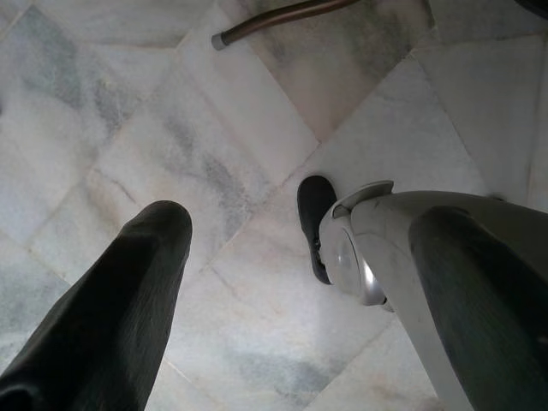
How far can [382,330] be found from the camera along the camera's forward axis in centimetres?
62.4

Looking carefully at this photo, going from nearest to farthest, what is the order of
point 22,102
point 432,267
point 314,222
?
point 432,267 < point 314,222 < point 22,102

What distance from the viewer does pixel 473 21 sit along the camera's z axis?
58.8 cm

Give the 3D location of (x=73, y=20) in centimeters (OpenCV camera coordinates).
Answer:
(-35.2, -31.7, 60.1)

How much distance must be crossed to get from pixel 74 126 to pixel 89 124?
0.087 feet

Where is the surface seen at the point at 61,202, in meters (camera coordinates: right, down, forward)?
(-0.384, -0.003, 0.620)

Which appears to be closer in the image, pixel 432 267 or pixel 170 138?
pixel 432 267

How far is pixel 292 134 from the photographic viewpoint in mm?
601

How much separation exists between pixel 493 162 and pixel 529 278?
0.634m

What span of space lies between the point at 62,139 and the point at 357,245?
58.2cm

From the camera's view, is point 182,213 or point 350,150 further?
point 350,150

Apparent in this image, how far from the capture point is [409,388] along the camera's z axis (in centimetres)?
63.2

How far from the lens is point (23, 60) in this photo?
608mm

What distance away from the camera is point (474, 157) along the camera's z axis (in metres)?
0.600

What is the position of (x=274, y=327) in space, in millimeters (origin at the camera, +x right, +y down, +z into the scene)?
(-4, 223, 629)

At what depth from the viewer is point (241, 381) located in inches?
25.09

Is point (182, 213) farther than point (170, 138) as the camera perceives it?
No

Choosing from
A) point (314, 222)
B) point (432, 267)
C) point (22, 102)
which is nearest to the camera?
point (432, 267)

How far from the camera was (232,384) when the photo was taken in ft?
2.093

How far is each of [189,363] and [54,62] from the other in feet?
1.923

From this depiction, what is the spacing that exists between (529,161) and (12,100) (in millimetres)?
908

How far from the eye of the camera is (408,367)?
62.8 cm

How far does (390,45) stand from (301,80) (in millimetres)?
161
